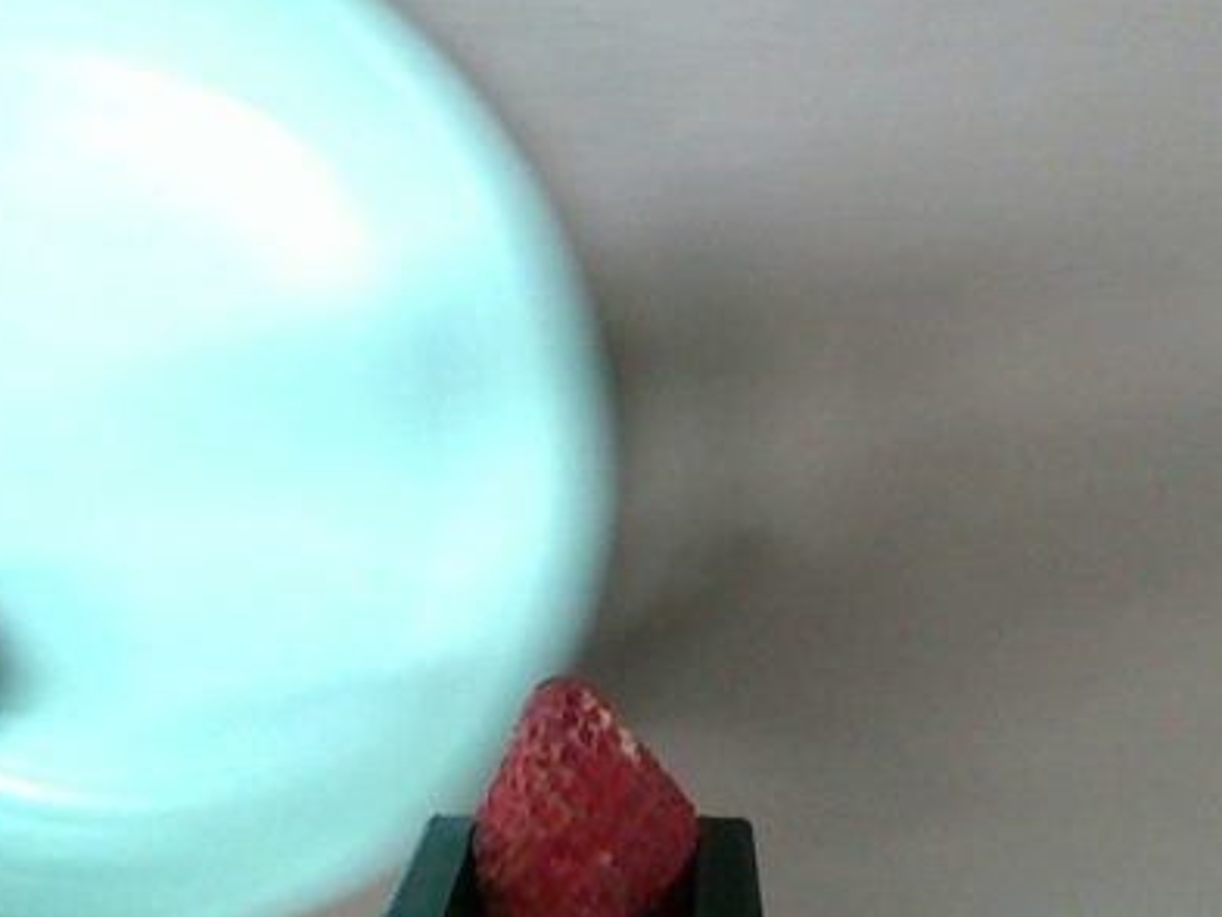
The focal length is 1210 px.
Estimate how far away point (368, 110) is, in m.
0.20
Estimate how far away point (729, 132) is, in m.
0.22
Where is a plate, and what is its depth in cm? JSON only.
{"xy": [122, 296], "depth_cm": 22.2}
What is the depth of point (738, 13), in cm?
21.4
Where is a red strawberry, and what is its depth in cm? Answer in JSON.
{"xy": [579, 822], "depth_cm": 13.9}
